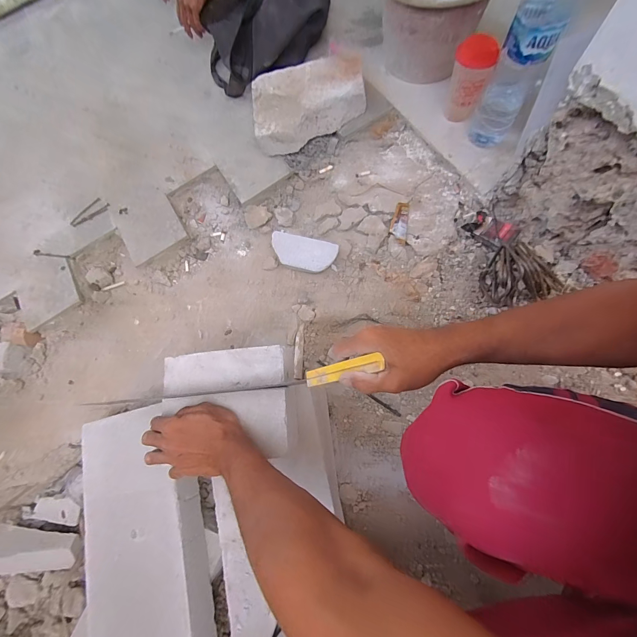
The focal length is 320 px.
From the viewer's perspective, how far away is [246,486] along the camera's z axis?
33.8 centimetres

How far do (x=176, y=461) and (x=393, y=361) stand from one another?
32.1 centimetres

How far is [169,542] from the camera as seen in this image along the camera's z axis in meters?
0.568

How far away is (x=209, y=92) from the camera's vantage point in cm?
87.8

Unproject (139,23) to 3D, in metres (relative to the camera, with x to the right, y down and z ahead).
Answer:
(-0.545, -0.899, 0.976)

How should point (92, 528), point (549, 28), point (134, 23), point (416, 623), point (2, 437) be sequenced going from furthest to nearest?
1. point (134, 23)
2. point (2, 437)
3. point (92, 528)
4. point (549, 28)
5. point (416, 623)

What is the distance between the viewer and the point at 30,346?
0.779 meters

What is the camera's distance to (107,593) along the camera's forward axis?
1.827 feet

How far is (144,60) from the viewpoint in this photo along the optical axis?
94.9 centimetres

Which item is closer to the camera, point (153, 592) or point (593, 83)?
point (593, 83)

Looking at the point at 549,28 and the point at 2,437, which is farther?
the point at 2,437

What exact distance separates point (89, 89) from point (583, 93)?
1.230m

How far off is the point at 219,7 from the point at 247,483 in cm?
115.8

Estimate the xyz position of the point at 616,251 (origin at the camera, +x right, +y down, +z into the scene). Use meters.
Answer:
(0.498, -0.112, 0.535)

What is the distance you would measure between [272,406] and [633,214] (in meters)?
0.611

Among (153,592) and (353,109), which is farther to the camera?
(353,109)

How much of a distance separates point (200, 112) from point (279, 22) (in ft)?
0.955

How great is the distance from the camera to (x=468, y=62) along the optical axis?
2.074 feet

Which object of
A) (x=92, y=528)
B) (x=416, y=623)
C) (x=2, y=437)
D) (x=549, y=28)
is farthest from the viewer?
(x=2, y=437)

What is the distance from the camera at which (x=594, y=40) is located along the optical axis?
1.342 ft

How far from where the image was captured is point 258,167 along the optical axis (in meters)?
0.807

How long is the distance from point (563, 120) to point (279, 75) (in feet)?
1.988

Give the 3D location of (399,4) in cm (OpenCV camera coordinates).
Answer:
(16.7, -65.0, 66.2)
